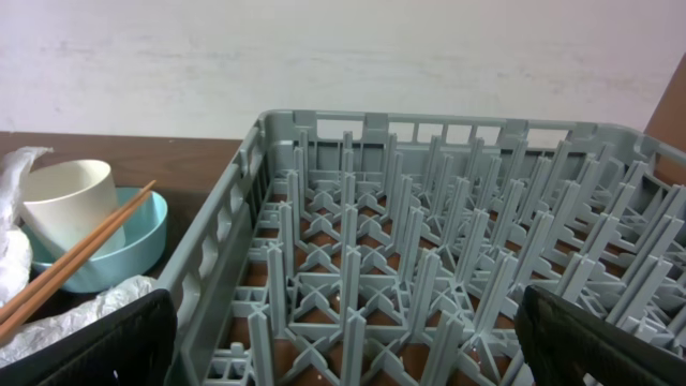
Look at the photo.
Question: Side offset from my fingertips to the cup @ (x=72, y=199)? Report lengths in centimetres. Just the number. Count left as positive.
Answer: 21.3

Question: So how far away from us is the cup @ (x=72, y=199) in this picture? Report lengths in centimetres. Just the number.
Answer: 27.3

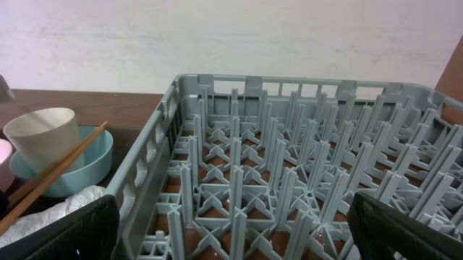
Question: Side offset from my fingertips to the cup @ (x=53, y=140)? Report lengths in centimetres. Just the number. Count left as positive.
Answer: 21.2

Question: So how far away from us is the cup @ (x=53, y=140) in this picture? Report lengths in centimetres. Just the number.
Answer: 27.9

